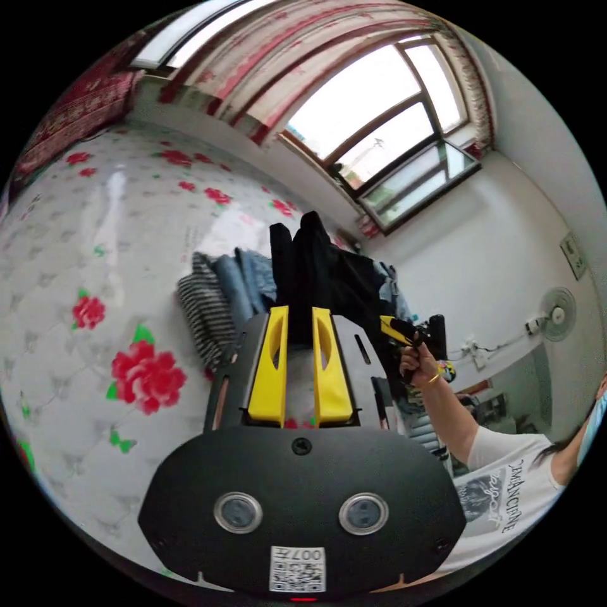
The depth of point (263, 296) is 41.5 cm.
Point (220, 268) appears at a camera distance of 37.1 cm.
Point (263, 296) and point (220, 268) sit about 11.9 cm from each other.
